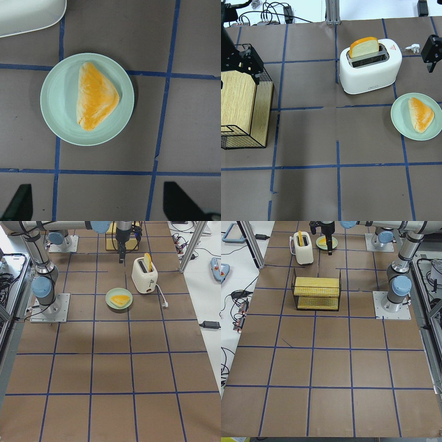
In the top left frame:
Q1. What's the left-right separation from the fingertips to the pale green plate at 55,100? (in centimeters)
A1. About 6.6 centimeters left.

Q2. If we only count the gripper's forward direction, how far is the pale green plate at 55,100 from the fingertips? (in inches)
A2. 12.3 inches or so.

